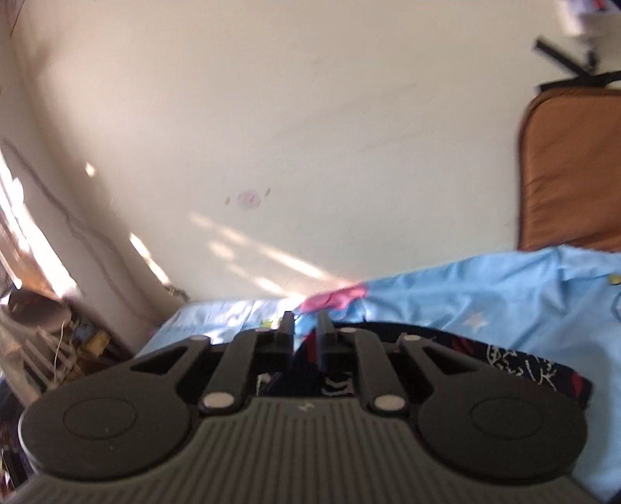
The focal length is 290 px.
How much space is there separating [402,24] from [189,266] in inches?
22.66

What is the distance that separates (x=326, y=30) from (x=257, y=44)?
3.45 inches

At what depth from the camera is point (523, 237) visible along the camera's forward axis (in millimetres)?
294

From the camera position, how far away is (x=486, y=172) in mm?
284

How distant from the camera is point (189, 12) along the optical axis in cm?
27.5

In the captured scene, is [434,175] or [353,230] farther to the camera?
[353,230]

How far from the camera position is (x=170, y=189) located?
47.7cm

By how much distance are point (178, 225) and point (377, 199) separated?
373 millimetres

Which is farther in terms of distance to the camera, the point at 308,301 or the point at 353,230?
the point at 308,301

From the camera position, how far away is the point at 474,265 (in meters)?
0.353

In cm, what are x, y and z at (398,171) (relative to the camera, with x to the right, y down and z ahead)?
(11.7, -9.5, 32.9)

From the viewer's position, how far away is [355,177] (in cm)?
35.5

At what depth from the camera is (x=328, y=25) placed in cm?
25.0

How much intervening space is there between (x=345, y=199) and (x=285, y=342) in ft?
1.000

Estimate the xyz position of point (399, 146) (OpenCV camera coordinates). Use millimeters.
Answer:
(114, -121, 310)

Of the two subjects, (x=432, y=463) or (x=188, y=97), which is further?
(x=188, y=97)

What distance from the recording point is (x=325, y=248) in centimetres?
43.8
